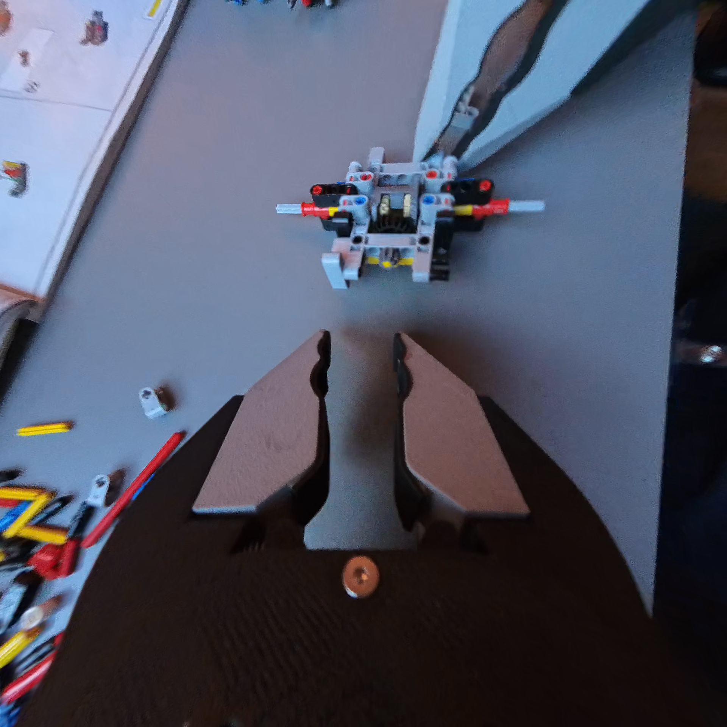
- Is the small grey plastic beam-and-pin assembly at pixel 397,220 farther from the camera than the spot at pixel 234,311, or is it the other way around?
= spot at pixel 234,311
- How much distance separates the camera from the short yellow axle at pixel 45,428? Measure in centimeters. Just the number.
= 15.2
- Checking: how far is the spot at pixel 251,518 from my camera right now? Measure in centimeters. Just the number.
= 6.2
- Calculate the distance from the short yellow axle at pixel 45,428 to the small grey plastic beam-and-pin assembly at pixel 397,220. Measure in centimeters. Just the number.
= 20.1
- Check whether the distance from the camera to the lone grey connector at pixel 153,401 exceeds 30 cm.
= no
- Which is the more distant of the spot at pixel 314,66 and the spot at pixel 8,664?
= spot at pixel 314,66
- Need depth of the spot at pixel 383,301 from the camera. Measure in centimeters. Just the number.
= 16.5
